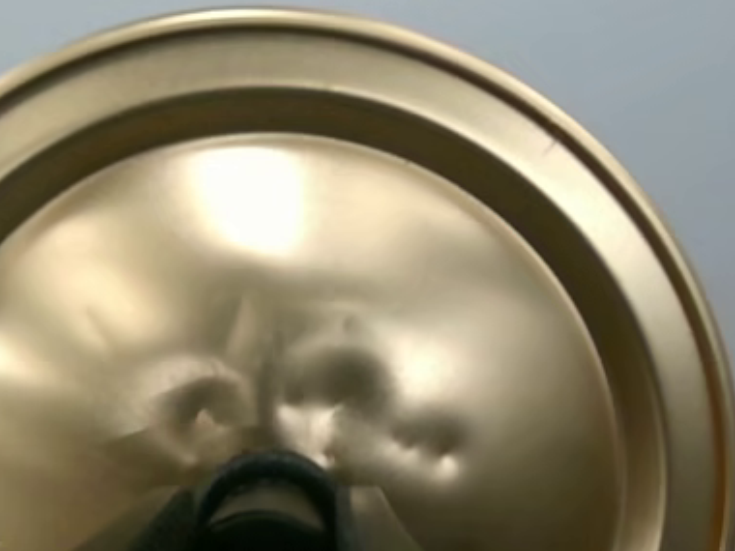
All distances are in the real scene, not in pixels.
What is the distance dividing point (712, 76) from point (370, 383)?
0.370 metres

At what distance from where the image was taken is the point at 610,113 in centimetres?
44.2

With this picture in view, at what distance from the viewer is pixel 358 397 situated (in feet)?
0.523

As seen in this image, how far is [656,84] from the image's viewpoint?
439mm

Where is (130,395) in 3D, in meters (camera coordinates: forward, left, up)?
(0.157, 0.050, -0.026)

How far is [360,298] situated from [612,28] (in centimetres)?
32.8

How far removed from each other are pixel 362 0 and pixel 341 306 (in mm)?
289

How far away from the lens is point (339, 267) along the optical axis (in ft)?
0.531

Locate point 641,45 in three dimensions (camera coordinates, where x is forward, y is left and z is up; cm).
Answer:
(43.1, -15.2, 12.8)

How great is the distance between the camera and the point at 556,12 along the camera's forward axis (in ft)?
1.377

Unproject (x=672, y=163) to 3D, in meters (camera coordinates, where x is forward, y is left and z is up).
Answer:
(0.456, -0.181, 0.066)

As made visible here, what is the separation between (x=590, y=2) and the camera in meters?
0.420

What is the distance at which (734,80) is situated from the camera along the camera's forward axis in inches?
17.45

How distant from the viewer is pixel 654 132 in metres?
0.449

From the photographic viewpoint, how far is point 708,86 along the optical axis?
0.443 meters
